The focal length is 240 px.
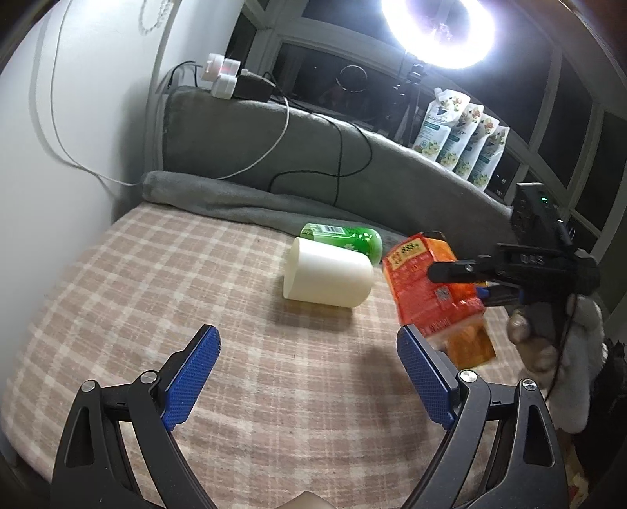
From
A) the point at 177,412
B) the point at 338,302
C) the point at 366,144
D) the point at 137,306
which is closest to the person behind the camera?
the point at 177,412

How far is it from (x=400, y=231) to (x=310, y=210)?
183 millimetres

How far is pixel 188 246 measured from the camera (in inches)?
11.91

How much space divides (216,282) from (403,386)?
0.818 ft

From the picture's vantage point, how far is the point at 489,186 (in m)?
1.117

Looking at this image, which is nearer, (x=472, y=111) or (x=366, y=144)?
(x=366, y=144)

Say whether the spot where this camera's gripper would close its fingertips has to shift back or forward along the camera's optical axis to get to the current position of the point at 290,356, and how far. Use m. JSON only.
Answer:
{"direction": "forward", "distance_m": 0.099}

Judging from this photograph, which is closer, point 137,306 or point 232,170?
point 137,306

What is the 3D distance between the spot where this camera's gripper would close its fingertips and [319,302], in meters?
0.152

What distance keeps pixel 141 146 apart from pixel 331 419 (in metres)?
0.530

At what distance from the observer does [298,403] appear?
0.620 ft

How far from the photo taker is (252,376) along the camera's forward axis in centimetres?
19.7

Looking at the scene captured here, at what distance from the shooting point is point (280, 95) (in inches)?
13.16

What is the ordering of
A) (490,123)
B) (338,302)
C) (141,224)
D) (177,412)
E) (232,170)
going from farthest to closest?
(490,123) → (232,170) → (141,224) → (338,302) → (177,412)

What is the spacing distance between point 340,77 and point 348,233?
0.968 m

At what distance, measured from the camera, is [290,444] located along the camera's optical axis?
0.156 metres

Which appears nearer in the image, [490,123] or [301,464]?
[301,464]

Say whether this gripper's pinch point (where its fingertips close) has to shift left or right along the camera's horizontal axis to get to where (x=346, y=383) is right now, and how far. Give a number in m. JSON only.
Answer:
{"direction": "right", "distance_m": 0.038}

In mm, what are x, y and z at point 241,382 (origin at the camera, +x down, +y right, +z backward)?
(108, -60, -189)

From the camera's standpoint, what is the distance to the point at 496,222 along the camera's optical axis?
41.7 cm

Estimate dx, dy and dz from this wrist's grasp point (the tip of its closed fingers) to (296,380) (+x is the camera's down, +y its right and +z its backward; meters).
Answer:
(0.078, -0.012, -0.078)

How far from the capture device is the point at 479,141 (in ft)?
1.524

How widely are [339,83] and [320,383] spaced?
1.168 metres

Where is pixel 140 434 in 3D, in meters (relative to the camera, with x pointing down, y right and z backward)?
(0.048, -0.047, -0.041)

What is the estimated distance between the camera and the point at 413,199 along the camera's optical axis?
15.96 inches

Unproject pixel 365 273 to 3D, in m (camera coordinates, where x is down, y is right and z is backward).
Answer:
(0.015, 0.066, -0.274)

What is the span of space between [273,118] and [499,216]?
0.502 metres
